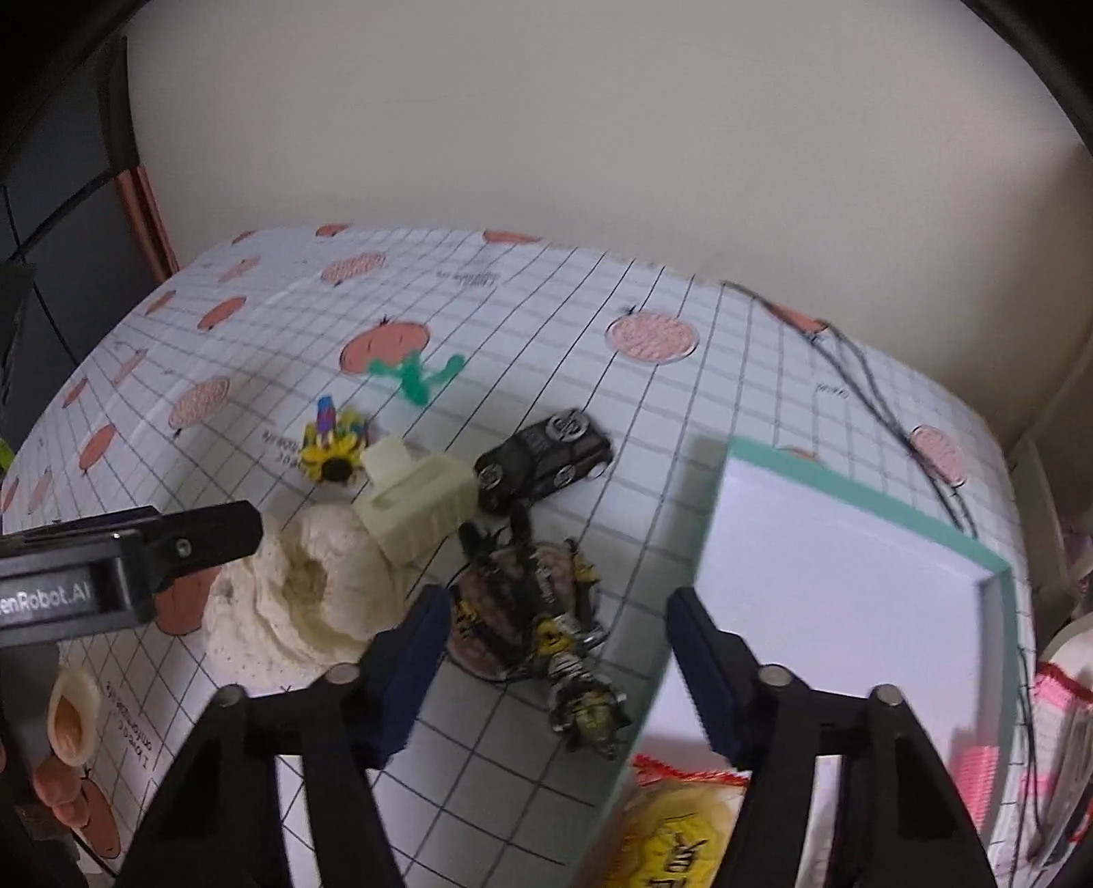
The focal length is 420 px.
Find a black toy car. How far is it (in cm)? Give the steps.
Position in the image: (544, 455)
Opposite edges: (524, 427), (553, 493)
Size in the image = sqrt((553 - 524)^2 + (493 - 427)^2) = 72 px
True size ≈ 3.5 cm
Distance from the camera = focal length * true size / size in the image = 420 * 3.5 / 72 = 20.4 cm
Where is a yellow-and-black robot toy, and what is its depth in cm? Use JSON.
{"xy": [547, 615], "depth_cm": 14.6}
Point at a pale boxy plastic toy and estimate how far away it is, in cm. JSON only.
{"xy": [417, 506], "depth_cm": 17.0}
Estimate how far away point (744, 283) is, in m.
0.362
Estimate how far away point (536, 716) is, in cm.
15.0
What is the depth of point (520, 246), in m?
0.373
